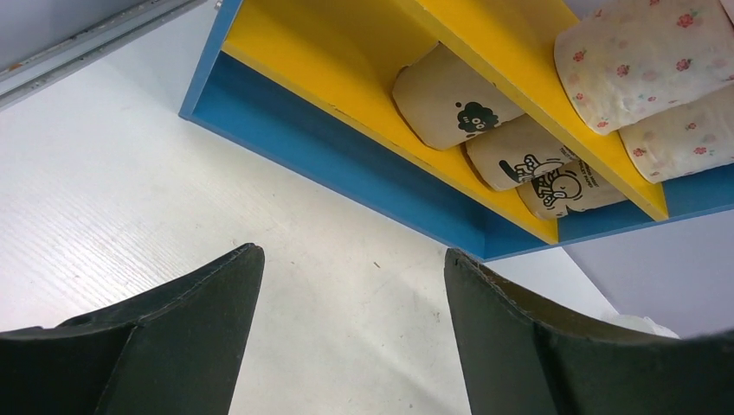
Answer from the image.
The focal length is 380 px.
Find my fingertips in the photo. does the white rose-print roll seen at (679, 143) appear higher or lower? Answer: higher
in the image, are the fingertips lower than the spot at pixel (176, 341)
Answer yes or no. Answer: no
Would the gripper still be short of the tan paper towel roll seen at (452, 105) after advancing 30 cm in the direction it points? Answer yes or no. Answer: no
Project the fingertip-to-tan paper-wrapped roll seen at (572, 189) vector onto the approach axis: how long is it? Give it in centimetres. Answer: 23.0
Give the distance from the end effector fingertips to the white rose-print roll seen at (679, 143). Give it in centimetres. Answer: 39.8
